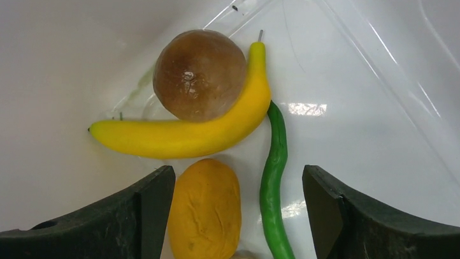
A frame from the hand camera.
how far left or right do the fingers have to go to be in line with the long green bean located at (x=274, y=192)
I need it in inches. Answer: About 1.1 inches to the right, I think.
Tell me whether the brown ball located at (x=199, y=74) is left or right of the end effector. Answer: For the brown ball located at (x=199, y=74), it's left.
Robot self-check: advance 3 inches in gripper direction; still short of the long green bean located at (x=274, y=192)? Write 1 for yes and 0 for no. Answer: 0
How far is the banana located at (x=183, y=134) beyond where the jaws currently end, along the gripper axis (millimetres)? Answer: That'd be 60 millimetres.
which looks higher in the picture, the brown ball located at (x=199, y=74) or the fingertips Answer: The brown ball located at (x=199, y=74) is higher in the picture.
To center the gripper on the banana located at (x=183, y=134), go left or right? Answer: For the banana located at (x=183, y=134), it's left.
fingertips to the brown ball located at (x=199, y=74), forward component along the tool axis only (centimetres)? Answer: That'd be 8.0 centimetres.
